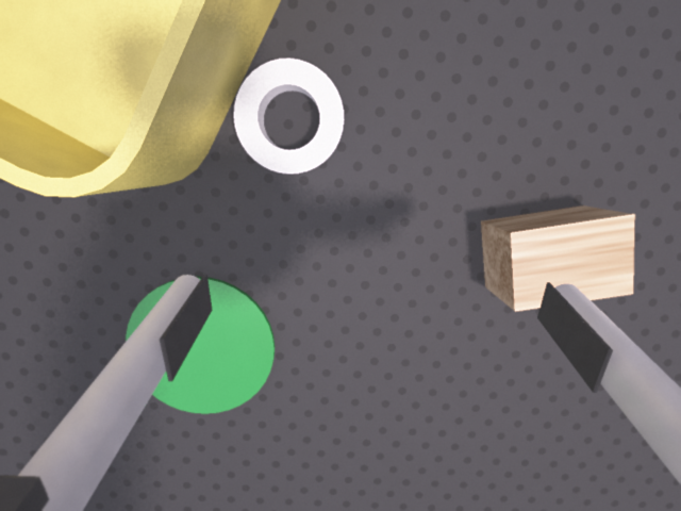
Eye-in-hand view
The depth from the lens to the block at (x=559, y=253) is 0.20 metres.
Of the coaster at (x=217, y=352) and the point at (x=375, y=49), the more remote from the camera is the coaster at (x=217, y=352).
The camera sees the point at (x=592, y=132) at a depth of 0.23 metres.
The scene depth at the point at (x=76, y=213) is 0.23 metres.
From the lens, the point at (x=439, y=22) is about 0.21 metres away.
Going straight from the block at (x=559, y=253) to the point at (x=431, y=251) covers 0.07 metres.
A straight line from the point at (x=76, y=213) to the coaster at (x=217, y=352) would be 0.12 metres long.
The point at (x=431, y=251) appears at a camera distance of 0.24 metres.
